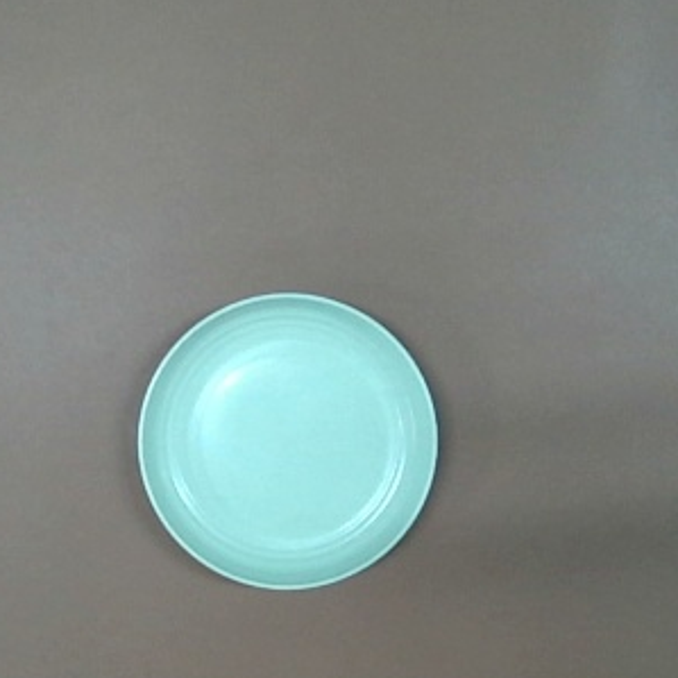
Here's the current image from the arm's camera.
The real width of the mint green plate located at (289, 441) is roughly 8.0 in.
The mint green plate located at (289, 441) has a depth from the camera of 24.0 in.
